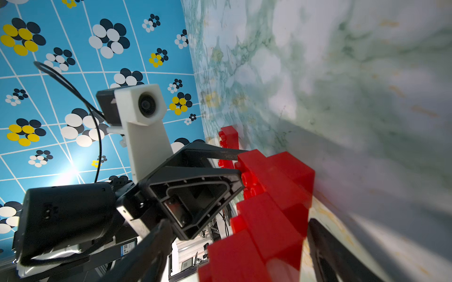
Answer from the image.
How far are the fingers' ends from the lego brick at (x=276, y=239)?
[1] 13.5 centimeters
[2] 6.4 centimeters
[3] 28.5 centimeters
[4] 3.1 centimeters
[4]

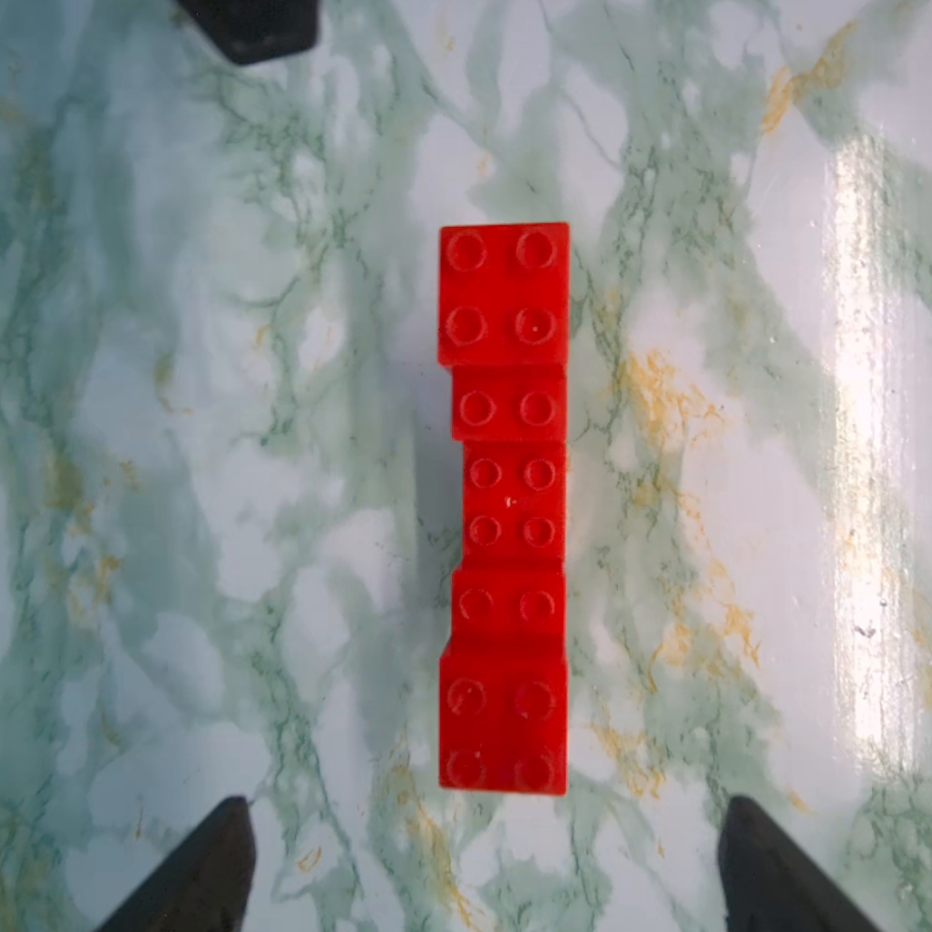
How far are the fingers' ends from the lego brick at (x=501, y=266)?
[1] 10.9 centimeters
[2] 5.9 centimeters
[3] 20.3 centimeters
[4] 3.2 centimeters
[1]

